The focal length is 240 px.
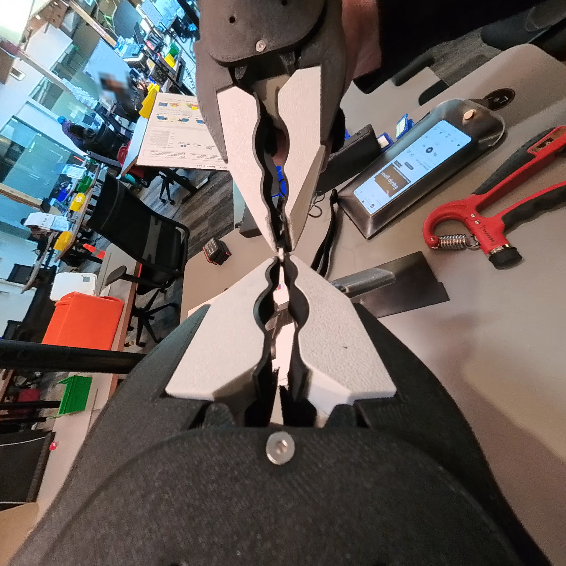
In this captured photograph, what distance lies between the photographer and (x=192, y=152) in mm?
768

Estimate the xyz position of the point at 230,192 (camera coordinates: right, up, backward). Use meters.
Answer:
(-0.590, 1.010, -2.647)

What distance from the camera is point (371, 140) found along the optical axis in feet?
1.198

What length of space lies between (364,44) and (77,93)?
7.101 m

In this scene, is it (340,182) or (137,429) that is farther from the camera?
(340,182)

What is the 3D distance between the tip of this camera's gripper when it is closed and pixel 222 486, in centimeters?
12.1

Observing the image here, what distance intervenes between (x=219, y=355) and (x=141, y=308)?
2.716m

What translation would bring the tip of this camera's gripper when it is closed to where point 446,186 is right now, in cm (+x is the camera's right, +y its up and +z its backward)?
(22.1, 11.6, -17.0)

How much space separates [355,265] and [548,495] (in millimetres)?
282

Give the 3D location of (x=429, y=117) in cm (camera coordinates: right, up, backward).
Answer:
(21.4, 24.3, -34.8)

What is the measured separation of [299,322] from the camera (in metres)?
0.108

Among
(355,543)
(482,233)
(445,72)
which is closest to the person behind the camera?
(355,543)

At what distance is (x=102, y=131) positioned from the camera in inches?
159.85

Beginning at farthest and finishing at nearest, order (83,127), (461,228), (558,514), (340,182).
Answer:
(83,127)
(340,182)
(461,228)
(558,514)

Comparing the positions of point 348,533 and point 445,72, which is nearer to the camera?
point 348,533

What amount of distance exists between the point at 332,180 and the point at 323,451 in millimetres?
443

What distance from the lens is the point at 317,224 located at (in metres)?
0.434

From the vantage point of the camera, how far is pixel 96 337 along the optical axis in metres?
1.414

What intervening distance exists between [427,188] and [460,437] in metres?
0.354

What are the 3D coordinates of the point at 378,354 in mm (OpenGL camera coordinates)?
(30, -22, -74)

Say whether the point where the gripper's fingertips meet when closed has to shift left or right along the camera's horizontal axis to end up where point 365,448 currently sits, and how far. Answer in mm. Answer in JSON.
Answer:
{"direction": "right", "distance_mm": 17}

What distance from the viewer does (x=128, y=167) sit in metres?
2.672

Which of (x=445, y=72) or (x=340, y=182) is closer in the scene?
(x=340, y=182)

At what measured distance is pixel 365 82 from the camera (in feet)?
0.748

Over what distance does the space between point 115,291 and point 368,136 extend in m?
1.980

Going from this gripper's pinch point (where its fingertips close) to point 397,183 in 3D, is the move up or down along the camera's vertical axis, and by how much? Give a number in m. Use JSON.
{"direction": "up", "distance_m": 0.130}

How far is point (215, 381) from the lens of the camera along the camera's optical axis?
0.066 meters
